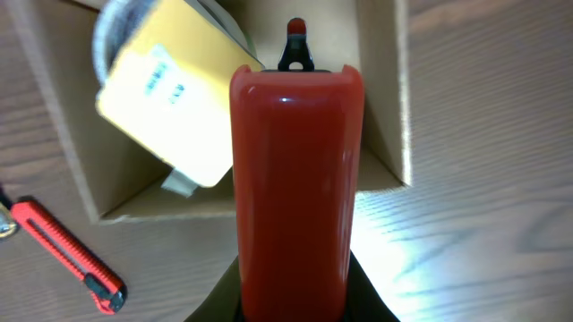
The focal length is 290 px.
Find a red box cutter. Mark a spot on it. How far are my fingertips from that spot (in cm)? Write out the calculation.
Where the fingertips would meet: at (286, 264), depth ≈ 9.5 cm
Red box cutter: at (106, 286), depth ≈ 30.2 cm
Ahead = object depth − fingertip depth = 30.2 − 9.5 = 20.7 cm
Right of the fingertips ≈ -19.1 cm
Down from the fingertips ≈ 9.8 cm
Straight-line distance = √(ahead² + right² + down²) = √(20.7² + (-19.1)² + 9.8²) = 29.8 cm
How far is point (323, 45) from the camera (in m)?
0.23
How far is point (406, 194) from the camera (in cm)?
26.5
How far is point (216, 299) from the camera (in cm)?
6.3
